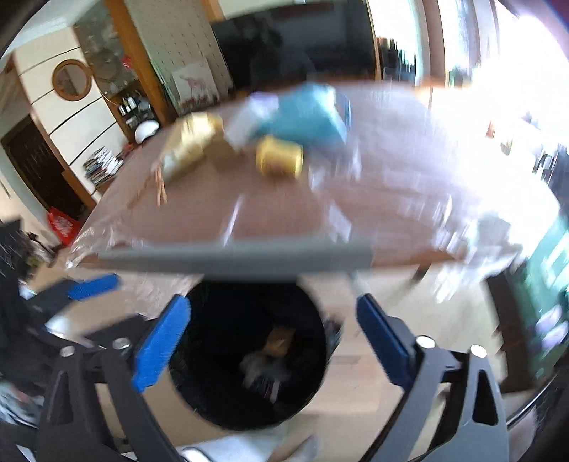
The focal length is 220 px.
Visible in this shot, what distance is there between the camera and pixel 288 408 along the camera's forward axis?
8.51 inches

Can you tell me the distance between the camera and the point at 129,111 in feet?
5.40

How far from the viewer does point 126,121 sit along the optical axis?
1.71m

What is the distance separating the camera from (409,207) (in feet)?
0.57

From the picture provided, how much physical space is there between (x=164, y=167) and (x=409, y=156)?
0.32 metres

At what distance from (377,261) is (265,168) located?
5.81 inches

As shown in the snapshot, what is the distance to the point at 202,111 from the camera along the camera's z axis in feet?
5.55

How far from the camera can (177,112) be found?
1703mm

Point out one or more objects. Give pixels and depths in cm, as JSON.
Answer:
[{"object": "yellow cup", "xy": [279, 160], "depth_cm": 21.8}, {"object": "table", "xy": [285, 213], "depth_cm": 20.3}, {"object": "blue wrapper", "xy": [306, 117], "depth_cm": 21.6}, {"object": "gold bag", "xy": [192, 146], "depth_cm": 26.9}]

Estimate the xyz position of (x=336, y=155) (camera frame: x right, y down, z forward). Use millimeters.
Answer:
(75, -102, 243)

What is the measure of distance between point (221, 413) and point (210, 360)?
125 millimetres

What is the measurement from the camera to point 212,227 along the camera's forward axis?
216 millimetres

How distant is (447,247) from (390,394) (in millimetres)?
692

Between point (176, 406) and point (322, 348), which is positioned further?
point (176, 406)

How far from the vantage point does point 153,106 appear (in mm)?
1602

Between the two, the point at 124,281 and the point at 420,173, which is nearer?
the point at 420,173

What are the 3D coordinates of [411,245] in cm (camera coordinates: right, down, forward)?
(11.1, 0.4, 15.3)

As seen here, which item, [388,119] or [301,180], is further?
[388,119]
